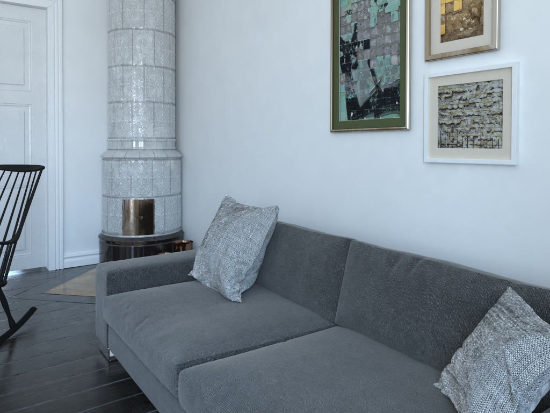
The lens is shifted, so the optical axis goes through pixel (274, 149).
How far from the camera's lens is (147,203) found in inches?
161

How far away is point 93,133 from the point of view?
4.48 meters

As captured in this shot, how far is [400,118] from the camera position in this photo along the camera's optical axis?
91.2 inches

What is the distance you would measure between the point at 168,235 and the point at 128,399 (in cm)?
212

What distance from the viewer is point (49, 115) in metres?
4.23

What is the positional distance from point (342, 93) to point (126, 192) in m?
2.26

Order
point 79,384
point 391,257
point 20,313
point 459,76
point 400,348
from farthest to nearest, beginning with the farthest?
point 20,313 > point 79,384 > point 459,76 > point 391,257 > point 400,348

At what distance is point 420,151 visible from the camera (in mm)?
2237

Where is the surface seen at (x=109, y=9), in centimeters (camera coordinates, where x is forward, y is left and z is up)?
(420, 147, 125)

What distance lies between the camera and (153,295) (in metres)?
2.36

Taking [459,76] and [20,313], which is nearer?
[459,76]

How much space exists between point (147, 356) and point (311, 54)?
1875mm

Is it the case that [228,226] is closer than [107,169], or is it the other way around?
[228,226]

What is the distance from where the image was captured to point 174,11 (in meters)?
4.41

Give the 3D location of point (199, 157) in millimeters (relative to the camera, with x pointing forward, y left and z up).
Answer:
(4158, 663, -64)

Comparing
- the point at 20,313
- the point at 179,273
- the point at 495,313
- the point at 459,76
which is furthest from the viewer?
the point at 20,313

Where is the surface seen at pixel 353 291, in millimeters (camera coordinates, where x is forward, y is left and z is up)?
(2020, -334, -604)

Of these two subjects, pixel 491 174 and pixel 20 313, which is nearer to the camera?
pixel 491 174

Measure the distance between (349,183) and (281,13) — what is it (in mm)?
1267

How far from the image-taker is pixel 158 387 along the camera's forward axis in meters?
1.87

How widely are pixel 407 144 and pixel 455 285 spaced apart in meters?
0.82

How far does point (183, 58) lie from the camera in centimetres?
442

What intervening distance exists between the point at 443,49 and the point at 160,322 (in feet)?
5.72
